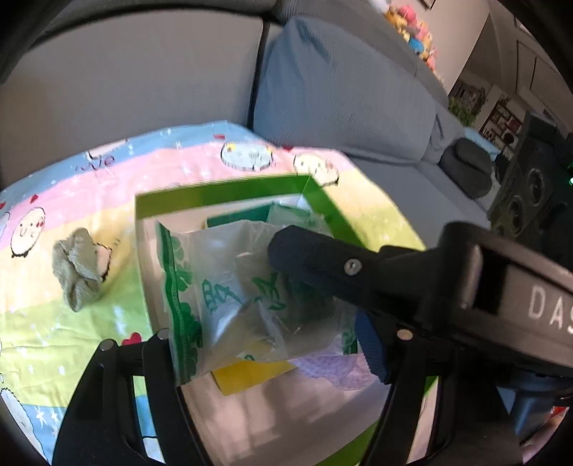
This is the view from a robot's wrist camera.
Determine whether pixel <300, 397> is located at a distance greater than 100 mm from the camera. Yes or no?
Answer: Yes.
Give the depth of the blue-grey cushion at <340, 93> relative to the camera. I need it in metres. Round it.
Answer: Its depth is about 0.39 m.
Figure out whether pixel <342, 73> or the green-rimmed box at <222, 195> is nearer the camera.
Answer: Should be the green-rimmed box at <222, 195>.
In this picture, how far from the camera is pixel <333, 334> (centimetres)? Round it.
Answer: Maybe 10 cm.
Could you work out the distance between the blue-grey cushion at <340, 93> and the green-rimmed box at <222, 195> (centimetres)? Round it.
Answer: Best guess: 36 cm.
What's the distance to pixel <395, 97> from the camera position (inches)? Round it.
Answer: It's 18 in away.
